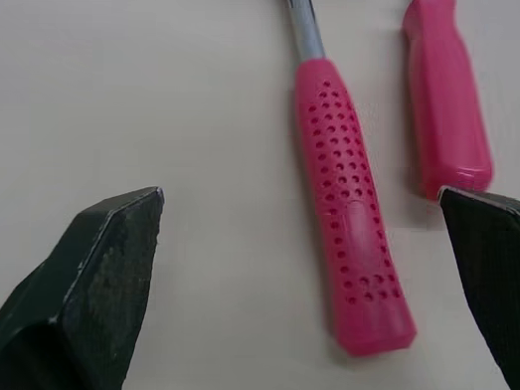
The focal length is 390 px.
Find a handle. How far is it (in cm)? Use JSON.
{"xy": [373, 318], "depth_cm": 11.2}
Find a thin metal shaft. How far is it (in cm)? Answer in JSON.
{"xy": [301, 11], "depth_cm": 16.4}
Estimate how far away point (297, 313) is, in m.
0.121
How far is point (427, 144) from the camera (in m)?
0.136
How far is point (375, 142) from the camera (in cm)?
14.6
